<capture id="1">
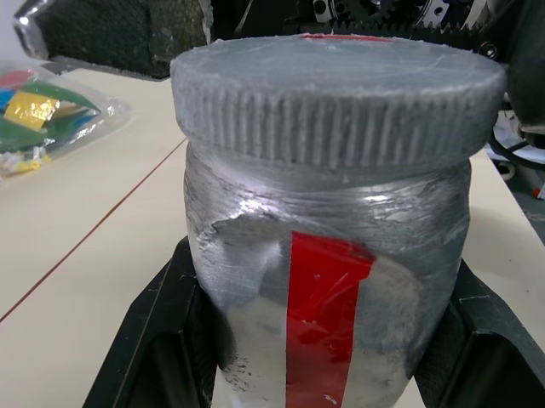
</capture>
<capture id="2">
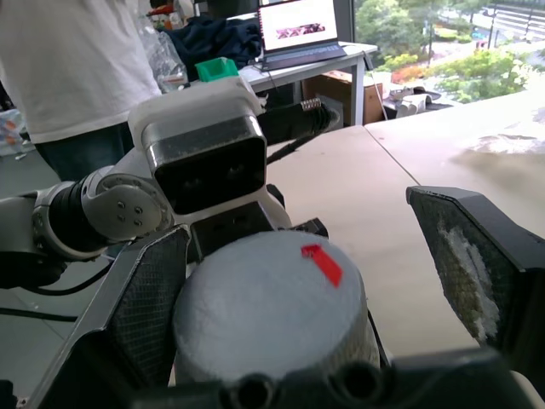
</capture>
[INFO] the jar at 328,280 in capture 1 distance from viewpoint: 5.3 cm.
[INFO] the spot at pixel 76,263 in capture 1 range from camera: 22.0 cm.
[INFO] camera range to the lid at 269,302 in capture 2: 8.3 cm.
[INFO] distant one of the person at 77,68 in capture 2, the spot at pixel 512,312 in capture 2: The person at 77,68 in capture 2.
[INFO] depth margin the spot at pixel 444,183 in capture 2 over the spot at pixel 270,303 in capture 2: 34.1 cm.
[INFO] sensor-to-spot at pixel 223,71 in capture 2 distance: 123.9 cm.
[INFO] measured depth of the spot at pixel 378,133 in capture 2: 57.1 cm.
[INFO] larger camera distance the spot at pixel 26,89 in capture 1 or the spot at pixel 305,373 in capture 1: The spot at pixel 26,89 in capture 1.
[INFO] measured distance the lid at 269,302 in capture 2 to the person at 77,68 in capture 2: 107.0 cm.
